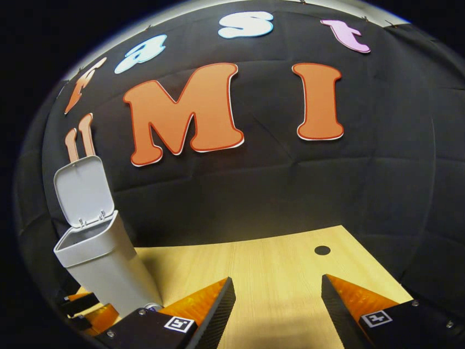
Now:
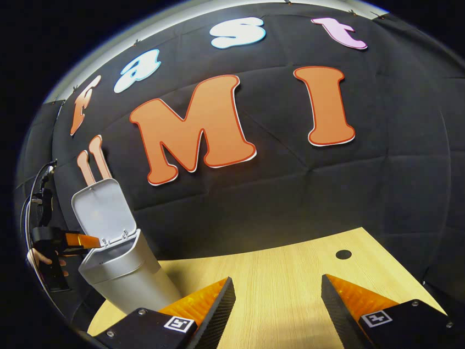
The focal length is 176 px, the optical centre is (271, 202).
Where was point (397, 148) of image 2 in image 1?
[384, 150]
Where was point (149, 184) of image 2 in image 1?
[132, 164]
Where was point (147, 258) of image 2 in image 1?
[122, 242]
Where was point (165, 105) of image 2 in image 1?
[160, 87]
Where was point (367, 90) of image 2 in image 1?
[362, 91]
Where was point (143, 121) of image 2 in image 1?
[135, 101]
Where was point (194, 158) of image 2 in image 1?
[180, 141]
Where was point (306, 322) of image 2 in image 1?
[285, 318]
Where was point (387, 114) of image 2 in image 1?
[378, 116]
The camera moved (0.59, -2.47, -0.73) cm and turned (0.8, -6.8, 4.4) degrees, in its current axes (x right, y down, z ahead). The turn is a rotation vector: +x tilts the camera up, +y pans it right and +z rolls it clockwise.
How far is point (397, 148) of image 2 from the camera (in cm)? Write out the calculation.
In image 1: (384, 150)
Lens distortion: too large to triangulate
Depth: about 47.0 cm
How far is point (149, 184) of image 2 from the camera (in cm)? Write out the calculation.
In image 1: (132, 164)
Lens distortion: too large to triangulate
Depth: about 47.7 cm
